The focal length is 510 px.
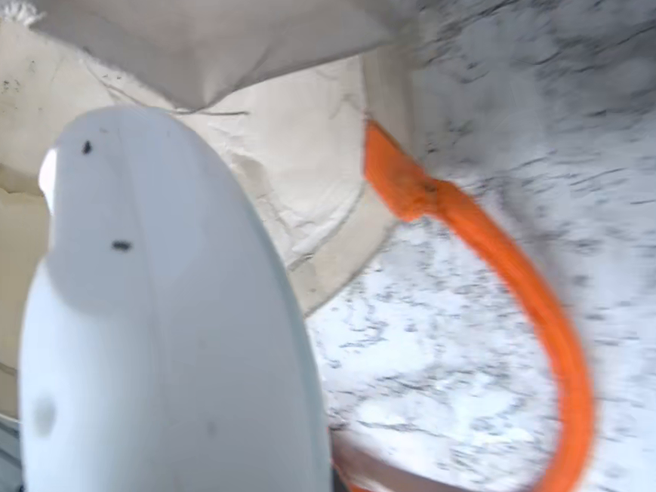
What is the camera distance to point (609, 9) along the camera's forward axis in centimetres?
24.7

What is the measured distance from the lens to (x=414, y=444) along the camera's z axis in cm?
30.0

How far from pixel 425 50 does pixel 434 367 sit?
158 mm

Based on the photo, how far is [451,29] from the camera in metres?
0.282

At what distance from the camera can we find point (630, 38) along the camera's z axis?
24.4cm

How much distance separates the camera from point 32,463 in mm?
62

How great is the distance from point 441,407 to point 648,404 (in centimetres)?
8.5

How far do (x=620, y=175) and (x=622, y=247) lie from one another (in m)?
0.028

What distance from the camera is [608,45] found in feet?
0.814

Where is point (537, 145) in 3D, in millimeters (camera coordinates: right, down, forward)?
(92, -45, 264)

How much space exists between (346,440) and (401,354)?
2.47 inches

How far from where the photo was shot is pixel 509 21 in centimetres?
26.7

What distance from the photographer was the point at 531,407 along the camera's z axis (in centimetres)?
27.0

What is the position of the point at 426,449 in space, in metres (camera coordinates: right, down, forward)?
(0.047, 0.099, 0.296)

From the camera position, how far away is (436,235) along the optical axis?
29.0 cm

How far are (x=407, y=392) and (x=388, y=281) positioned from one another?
56 mm

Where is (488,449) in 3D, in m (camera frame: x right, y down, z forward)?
(0.073, 0.092, 0.281)

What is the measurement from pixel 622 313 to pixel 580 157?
0.064 meters
